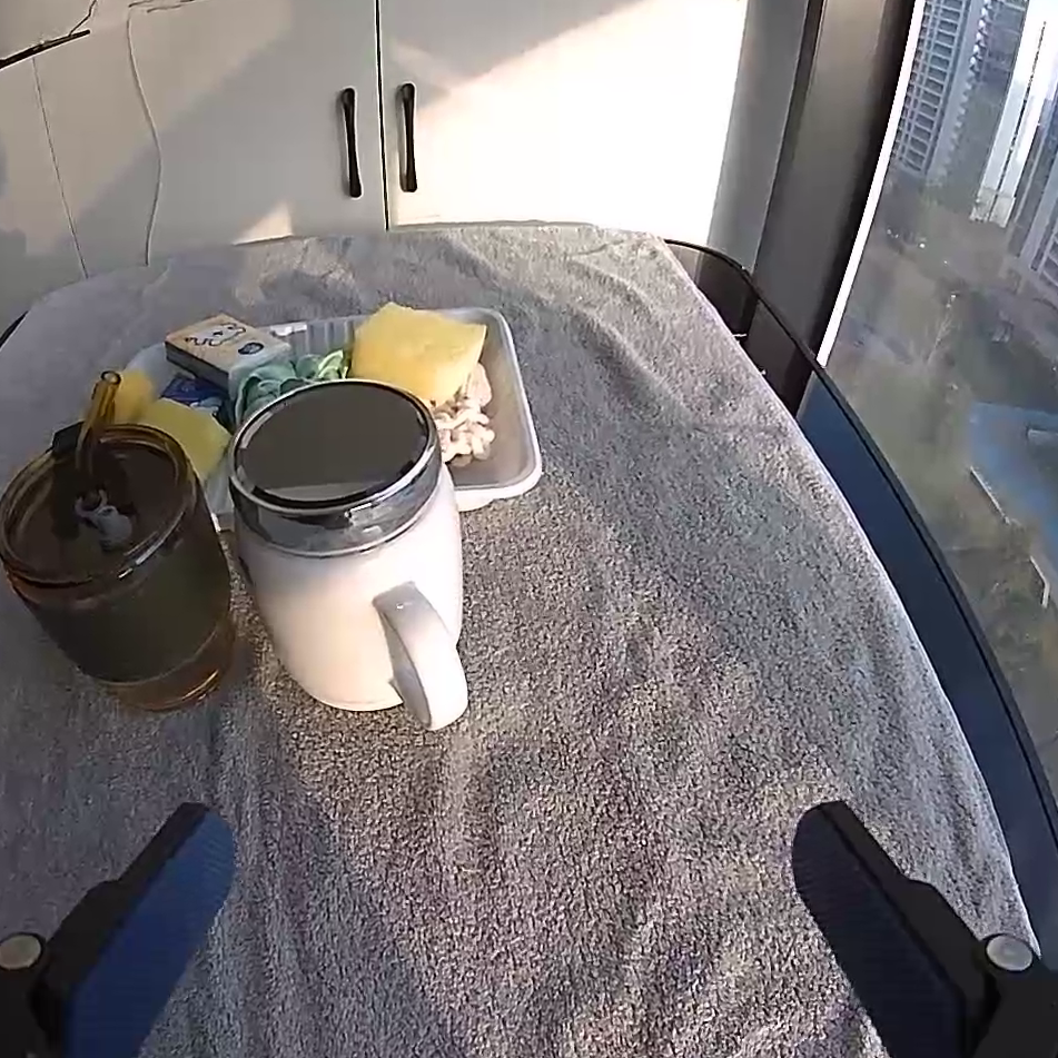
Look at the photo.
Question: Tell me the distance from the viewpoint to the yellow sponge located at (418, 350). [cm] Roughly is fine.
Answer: Around 36 cm.

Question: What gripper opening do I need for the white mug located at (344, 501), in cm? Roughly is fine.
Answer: Around 8 cm.

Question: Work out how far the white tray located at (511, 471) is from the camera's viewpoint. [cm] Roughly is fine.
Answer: Around 36 cm.

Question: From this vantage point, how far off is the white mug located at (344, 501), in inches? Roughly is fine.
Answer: Around 8 in.

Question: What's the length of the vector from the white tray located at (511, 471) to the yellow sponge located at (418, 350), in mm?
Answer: Around 90 mm.

